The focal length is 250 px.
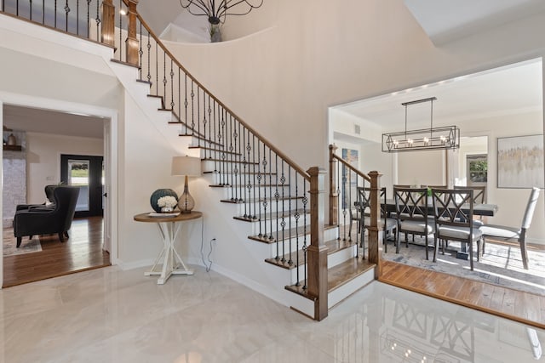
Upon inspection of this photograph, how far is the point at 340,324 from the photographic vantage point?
209 centimetres

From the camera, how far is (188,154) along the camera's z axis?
3629mm

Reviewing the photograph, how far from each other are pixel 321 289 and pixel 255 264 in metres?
0.82

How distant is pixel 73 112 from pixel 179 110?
5.26ft

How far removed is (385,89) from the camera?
3.10 m

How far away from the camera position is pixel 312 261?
2.17 meters

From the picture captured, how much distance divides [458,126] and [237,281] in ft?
19.3

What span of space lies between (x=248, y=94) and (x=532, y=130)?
5.46 metres

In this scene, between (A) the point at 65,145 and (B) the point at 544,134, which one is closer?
(B) the point at 544,134

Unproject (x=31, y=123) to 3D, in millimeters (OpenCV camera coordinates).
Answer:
(-5569, -1336, 5781)

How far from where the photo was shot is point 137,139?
335 centimetres

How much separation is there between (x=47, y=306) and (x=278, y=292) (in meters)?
2.17

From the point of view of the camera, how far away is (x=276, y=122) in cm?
426

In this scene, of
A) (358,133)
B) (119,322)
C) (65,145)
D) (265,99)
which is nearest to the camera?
(119,322)

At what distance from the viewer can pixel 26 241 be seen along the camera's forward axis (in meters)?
4.66

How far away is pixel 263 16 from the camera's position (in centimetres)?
474

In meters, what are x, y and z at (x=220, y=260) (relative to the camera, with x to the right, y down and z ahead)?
(-0.66, 1.00, 3.15)

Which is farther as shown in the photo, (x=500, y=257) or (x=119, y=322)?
(x=500, y=257)

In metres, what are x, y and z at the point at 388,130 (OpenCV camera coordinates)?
(3.14, -1.38, 6.77)

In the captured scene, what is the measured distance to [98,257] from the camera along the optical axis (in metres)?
3.77

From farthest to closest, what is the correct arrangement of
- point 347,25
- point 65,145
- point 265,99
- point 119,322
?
point 65,145, point 265,99, point 347,25, point 119,322

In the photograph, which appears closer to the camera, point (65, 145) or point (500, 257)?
point (500, 257)

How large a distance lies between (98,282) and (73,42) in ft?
9.34
